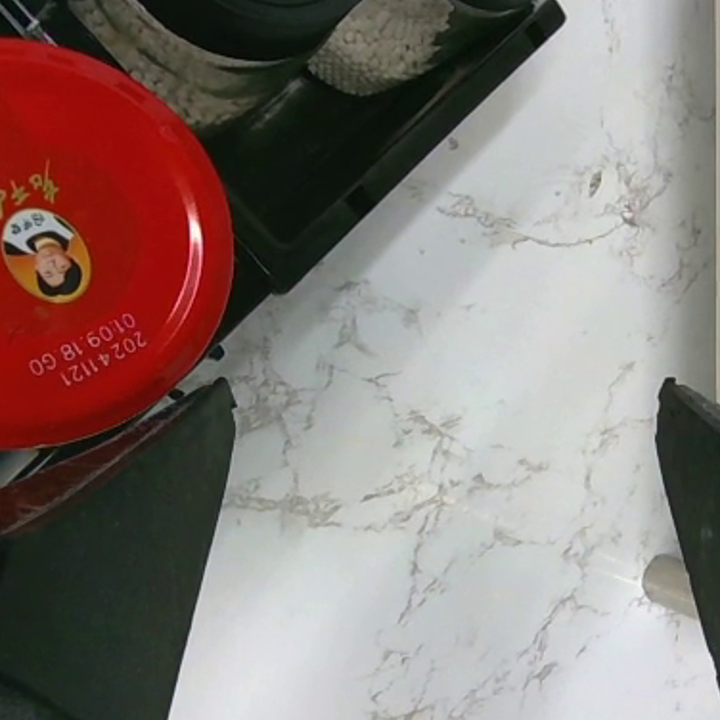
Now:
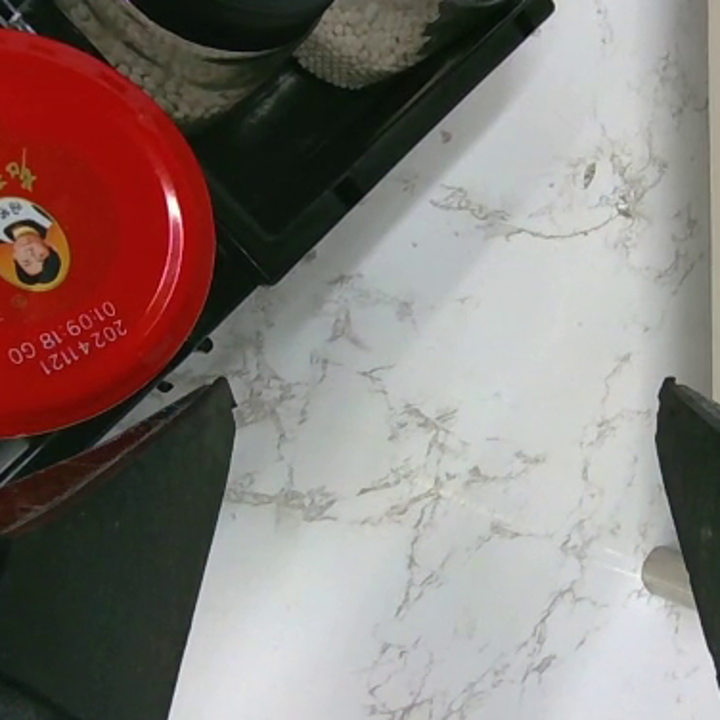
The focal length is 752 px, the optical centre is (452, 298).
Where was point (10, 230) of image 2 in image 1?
[32, 242]
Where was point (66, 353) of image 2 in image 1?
[86, 364]
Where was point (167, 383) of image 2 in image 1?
[178, 391]
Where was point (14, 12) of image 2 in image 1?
[32, 19]
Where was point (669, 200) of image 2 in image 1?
[673, 209]
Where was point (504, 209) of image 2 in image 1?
[510, 217]
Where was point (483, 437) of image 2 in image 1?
[487, 444]
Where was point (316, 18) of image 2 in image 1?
[331, 28]
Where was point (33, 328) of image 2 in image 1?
[54, 339]
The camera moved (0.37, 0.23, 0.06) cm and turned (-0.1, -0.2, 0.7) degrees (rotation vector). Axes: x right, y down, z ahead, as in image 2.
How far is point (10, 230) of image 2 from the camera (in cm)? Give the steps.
In image 1: (32, 242)
Lens distortion: small
Corrected for the turn = (32, 242) rotated by (0.1, 0.2, -0.7) degrees = (35, 246)
Disparity in x = 35 − 10 = 25 px
Pixels from centre = 35 − 452 = -417 px
Depth = (focal length × move right − pixels from centre × move ahead) ÷ disparity = (752 × 0.37 − (-417) × 0.06) ÷ 25 = (278.24 − (-25.02)) ÷ 25 = 303.26 ÷ 25 = 12.1 cm
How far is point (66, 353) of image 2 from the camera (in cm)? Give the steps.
In image 1: (86, 364)
Lens distortion: small
Corrected for the turn = (86, 364) rotated by (0.1, 0.2, -0.7) degrees = (90, 367)
Disparity in x = 90 − 66 = 24 px
Pixels from centre = 90 − 452 = -362 px
Depth = (focal length × move right − pixels from centre × move ahead) ÷ disparity = (752 × 0.37 − (-362) × 0.06) ÷ 24 = (278.24 − (-21.72)) ÷ 24 = 299.96 ÷ 24 = 12.5 cm
